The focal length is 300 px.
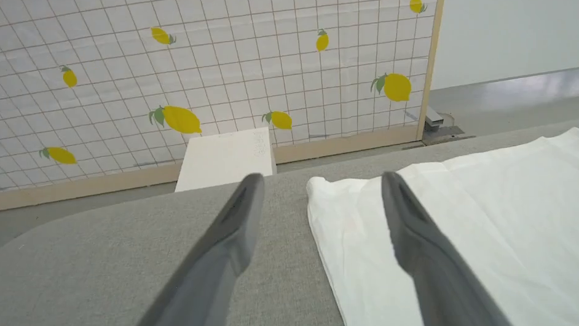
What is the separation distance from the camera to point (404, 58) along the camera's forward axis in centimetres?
78.2

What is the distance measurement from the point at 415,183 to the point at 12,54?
0.87m

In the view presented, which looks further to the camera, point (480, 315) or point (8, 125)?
point (8, 125)

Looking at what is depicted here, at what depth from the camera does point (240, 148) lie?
2.625 ft

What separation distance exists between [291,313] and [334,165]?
19.3 centimetres

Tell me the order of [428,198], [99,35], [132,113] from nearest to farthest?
[428,198]
[99,35]
[132,113]

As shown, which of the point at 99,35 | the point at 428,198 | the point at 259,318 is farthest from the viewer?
the point at 99,35

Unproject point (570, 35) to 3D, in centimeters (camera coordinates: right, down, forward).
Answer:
(99.3, -45.3, 96.6)

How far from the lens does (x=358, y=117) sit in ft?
2.89

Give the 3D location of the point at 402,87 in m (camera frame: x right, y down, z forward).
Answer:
(0.320, -0.214, 0.833)

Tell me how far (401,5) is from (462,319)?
0.79 m

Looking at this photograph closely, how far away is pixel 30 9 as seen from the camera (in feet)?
2.06

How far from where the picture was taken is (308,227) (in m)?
0.29

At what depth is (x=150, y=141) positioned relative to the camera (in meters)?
0.86

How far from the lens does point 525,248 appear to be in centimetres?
23.2

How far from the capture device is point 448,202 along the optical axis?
0.934 ft

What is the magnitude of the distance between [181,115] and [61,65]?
27.7cm

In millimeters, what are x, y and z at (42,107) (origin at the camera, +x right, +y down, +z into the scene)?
(-607, -135, 761)

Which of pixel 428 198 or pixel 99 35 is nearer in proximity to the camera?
pixel 428 198

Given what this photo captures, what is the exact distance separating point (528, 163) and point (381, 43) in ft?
1.75

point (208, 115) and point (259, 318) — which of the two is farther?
point (208, 115)

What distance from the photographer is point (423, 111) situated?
2.920 feet

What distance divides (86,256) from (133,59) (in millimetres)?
548
